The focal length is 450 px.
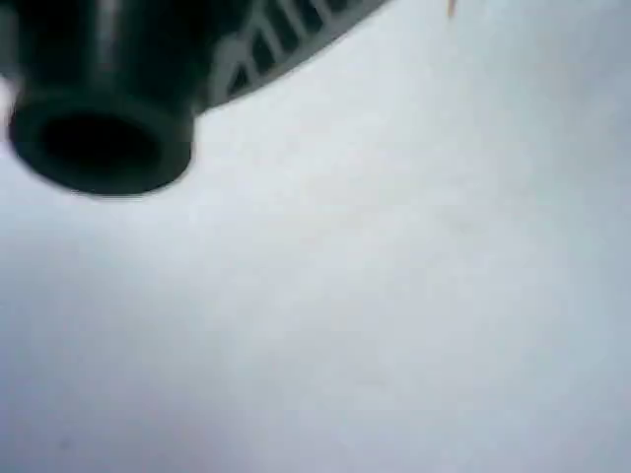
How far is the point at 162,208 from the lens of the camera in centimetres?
17.4

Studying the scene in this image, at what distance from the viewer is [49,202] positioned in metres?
0.17

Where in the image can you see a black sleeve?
[99,138]

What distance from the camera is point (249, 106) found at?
0.16 m
